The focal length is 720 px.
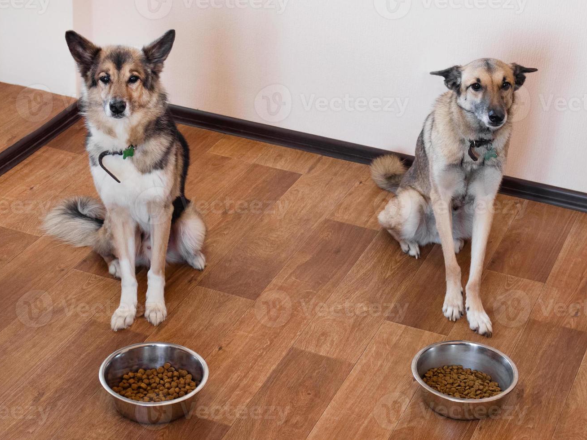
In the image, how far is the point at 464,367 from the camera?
103 inches

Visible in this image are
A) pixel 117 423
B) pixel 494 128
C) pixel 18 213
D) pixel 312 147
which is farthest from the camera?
pixel 312 147

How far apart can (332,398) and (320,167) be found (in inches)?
67.7

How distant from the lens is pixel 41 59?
4.21 metres

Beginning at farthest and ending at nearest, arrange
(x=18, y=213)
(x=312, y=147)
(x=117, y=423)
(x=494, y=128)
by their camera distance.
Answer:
(x=312, y=147) → (x=18, y=213) → (x=494, y=128) → (x=117, y=423)

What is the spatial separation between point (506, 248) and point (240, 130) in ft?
5.62

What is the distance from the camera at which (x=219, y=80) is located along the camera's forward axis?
415 cm

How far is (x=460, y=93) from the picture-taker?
2932 millimetres

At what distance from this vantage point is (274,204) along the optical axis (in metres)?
3.63

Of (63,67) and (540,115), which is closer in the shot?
(540,115)

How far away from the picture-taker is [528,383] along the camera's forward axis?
261 centimetres

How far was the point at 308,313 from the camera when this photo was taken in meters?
2.92

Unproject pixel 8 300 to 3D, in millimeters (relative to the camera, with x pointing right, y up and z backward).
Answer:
(-1158, -327, -2928)

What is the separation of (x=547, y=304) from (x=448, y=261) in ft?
1.49

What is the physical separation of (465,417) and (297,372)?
616mm

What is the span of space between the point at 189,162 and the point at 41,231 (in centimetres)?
80

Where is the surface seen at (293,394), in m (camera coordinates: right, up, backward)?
(0.00, -0.62, -2.54)

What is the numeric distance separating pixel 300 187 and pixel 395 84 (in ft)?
2.43

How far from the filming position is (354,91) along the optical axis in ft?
12.8

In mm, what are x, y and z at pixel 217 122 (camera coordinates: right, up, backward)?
(-454, 579, -4273)

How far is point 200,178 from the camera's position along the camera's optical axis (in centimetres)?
385

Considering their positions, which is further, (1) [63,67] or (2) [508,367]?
(1) [63,67]

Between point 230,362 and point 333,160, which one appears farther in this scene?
point 333,160
